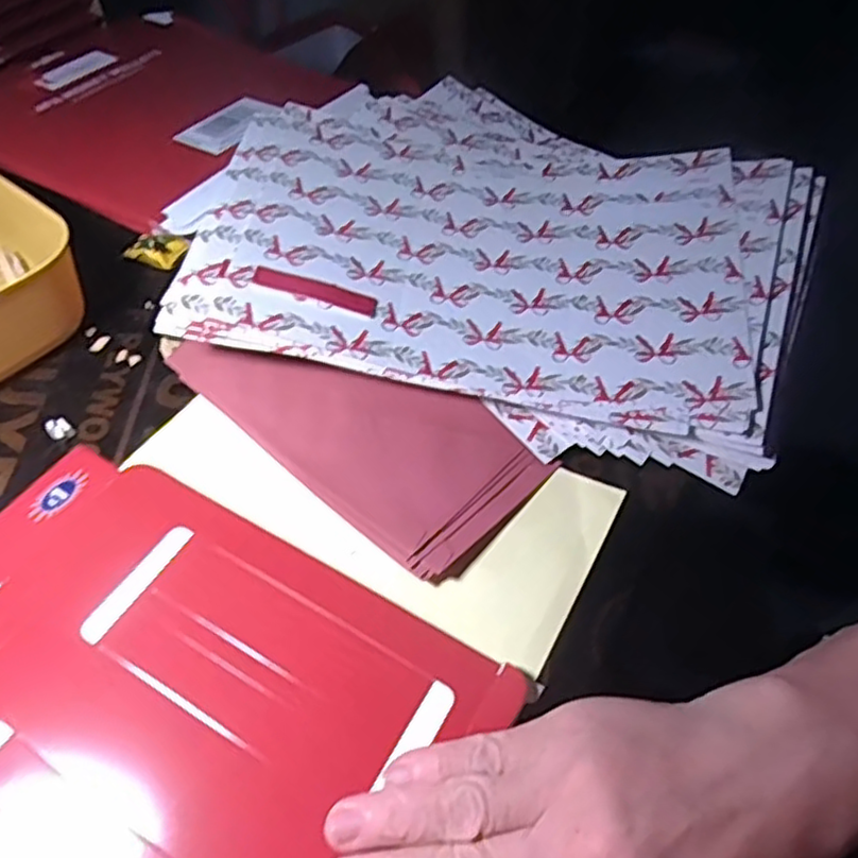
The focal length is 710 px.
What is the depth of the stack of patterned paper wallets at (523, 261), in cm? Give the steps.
Edge pixels: (167, 207), (781, 357)
Physical size ≈ 35.9 cm
Size in the image = sqrt((781 - 167)^2 + (357 - 207)^2) = 632 px
Distance = focal length * physical size / size in the image = 710 * 35.9 / 632 = 40.3 cm
